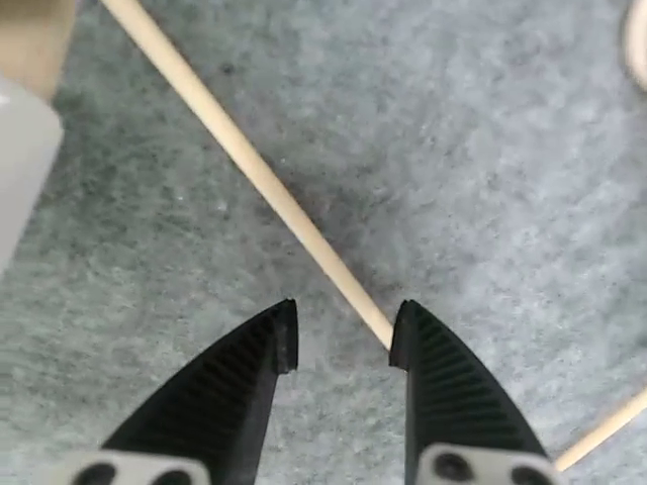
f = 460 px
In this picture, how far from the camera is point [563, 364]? 21.3 cm.
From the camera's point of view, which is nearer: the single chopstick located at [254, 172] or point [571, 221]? The single chopstick located at [254, 172].
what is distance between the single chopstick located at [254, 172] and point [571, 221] 10.9 cm.
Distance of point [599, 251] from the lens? 17.1 cm.
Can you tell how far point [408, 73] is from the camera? 12.1 cm.
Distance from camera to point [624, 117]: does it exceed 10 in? Nope.
